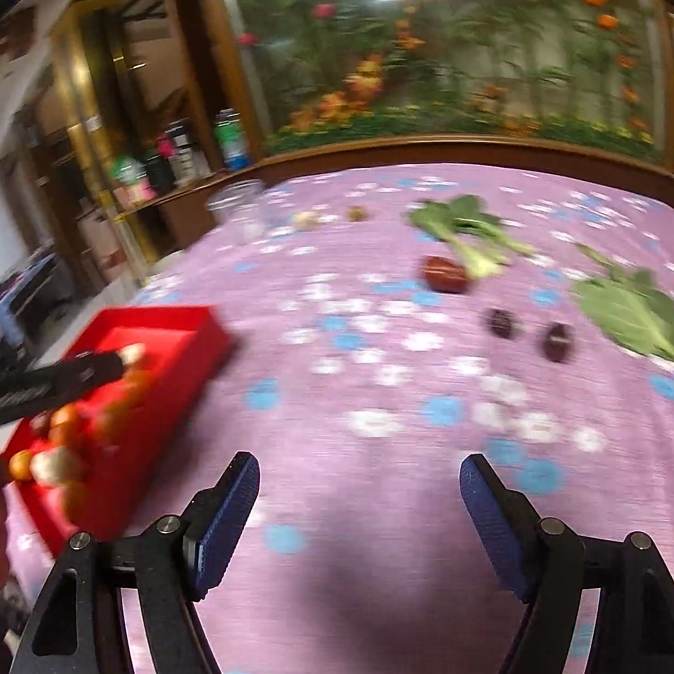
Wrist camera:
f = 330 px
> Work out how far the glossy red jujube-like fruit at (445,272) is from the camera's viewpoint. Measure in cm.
Approximately 26.8 centimeters.
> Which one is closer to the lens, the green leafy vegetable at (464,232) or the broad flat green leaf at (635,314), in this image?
The broad flat green leaf.
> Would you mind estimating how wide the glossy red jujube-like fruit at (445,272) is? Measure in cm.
Approximately 4.3 centimeters.
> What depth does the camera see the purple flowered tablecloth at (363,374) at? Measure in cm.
Approximately 23.2 centimeters.
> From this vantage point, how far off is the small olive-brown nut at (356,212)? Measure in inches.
Approximately 16.7 inches.
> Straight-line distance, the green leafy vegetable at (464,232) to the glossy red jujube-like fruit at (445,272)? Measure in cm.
Approximately 12.4 centimeters.
